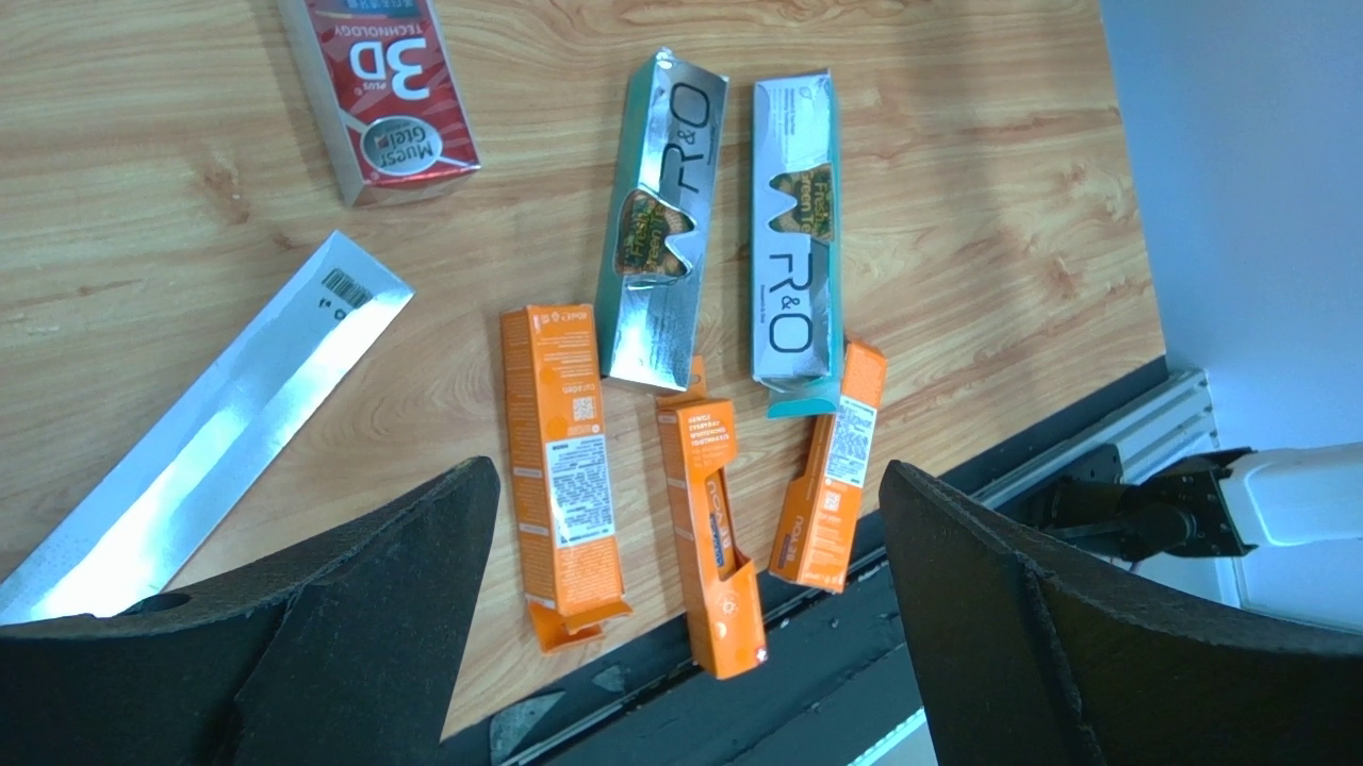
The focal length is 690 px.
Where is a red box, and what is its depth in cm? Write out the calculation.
Pixel: (371, 54)
Edge pixels: (314, 111), (452, 69)
Apparent span = sqrt((452 - 314)^2 + (111 - 69)^2) = 144 px
True span ≈ 6.5 cm
Depth = focal length * true span / apparent span = 690 * 6.5 / 144 = 31.1 cm
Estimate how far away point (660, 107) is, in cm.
37.8
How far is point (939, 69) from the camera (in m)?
0.556
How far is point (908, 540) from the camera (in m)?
0.130
